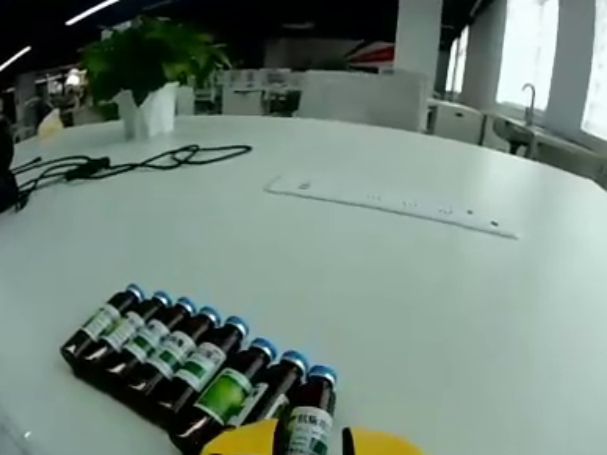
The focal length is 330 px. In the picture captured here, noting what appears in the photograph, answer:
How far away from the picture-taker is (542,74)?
2244 mm

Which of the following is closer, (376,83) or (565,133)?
(376,83)

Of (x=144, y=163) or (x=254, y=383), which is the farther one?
(x=144, y=163)

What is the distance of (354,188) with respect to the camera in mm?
414

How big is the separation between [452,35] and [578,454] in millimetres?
6512

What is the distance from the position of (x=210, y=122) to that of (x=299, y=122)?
0.26m

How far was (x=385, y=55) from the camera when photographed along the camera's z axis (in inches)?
202.30

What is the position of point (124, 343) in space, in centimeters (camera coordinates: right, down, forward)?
(-9.9, 6.0, 15.3)

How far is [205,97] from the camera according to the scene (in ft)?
14.88

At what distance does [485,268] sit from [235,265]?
213 mm

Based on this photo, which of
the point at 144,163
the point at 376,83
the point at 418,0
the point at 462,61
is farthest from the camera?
the point at 462,61

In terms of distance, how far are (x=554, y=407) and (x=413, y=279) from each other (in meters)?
0.14

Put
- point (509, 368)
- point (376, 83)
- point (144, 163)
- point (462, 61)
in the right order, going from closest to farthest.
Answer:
point (509, 368) < point (144, 163) < point (376, 83) < point (462, 61)

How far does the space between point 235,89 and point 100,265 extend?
462.8cm

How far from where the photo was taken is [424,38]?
4546 mm

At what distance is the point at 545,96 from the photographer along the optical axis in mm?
2174

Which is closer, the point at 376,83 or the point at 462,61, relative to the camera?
the point at 376,83

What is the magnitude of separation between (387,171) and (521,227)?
221mm

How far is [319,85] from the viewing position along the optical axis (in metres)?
1.24

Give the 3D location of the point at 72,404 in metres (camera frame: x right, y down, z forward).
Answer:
(-0.128, 0.089, 0.127)

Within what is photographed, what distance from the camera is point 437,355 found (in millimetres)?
171

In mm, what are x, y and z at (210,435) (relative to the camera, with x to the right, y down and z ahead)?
(-40, 85, 113)

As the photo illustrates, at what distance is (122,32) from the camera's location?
0.59m
